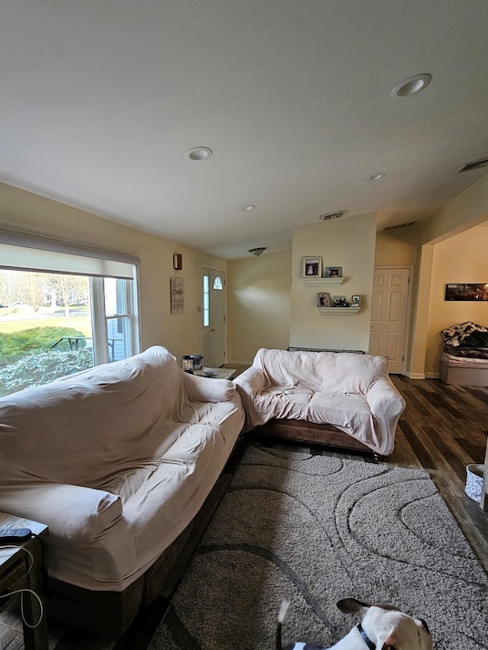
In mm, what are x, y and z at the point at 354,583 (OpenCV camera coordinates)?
(532, 1266, 1525)

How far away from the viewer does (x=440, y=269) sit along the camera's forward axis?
5.67 metres

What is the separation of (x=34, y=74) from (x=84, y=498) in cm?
166

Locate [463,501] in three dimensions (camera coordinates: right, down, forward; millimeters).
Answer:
(1519, 1239, 2245)

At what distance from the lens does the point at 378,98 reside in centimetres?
179

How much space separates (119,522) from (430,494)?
2140 millimetres

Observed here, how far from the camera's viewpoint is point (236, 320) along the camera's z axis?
6933mm

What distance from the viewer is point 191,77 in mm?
1393

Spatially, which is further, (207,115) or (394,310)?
(394,310)

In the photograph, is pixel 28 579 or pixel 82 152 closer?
pixel 28 579

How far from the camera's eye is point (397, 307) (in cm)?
601

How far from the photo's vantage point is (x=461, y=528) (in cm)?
197

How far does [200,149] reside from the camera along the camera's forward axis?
2.03m

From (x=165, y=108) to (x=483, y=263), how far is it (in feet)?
19.2

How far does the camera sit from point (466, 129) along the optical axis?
7.55 feet

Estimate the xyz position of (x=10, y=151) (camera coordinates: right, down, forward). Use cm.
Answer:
(-124, -91, 167)

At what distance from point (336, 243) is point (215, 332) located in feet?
9.17

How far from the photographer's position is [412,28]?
1329 mm

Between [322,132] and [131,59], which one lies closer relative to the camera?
[131,59]

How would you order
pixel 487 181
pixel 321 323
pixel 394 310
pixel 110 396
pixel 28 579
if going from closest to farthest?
pixel 28 579 < pixel 110 396 < pixel 487 181 < pixel 321 323 < pixel 394 310

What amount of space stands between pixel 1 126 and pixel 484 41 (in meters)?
2.15

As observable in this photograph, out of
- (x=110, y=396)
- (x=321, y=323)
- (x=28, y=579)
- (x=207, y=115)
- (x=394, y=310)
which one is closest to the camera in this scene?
(x=28, y=579)

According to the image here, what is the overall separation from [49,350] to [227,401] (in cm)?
155
